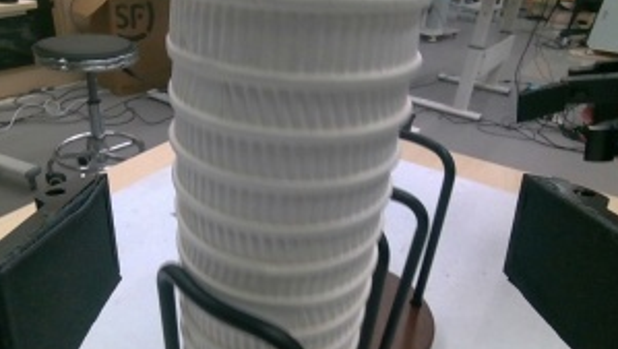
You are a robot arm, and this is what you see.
<question>the depth at the surface at (344, 176)? A rough figure will do. Don't use digits.</question>
<answer>Thirteen centimetres</answer>
<question>What depth would a depth sensor at the camera report for the surface at (509, 40)? A rough figure will do. Don't use digits.</question>
<answer>Three hundred centimetres</answer>
<question>Hey, which is nearer the camera, the surface at (60, 238) or the surface at (228, 230)?</question>
<answer>The surface at (60, 238)</answer>
<question>How far do you reckon the surface at (565, 137) is from the surface at (228, 230)? A rough figure will do. Don't use digits.</question>
<answer>Two hundred eighty-five centimetres</answer>
<question>Determine the distance from the surface at (509, 40) to the surface at (48, 83). A rough figure will do. Don't use digits.</question>
<answer>Two hundred eighty-five centimetres</answer>
<question>What distance is the surface at (100, 89) from the camera at? A rough figure will do. Don't use digits.</question>
<answer>Two hundred forty-three centimetres</answer>
<question>What's the 3D distance the surface at (344, 176) to the surface at (100, 89)? A rough figure will do. Don't use digits.</question>
<answer>Two hundred sixty-three centimetres</answer>
<question>Estimate the camera's range to the surface at (48, 83). A rough figure will do. Don't use digits.</question>
<answer>Two hundred fifty-one centimetres</answer>
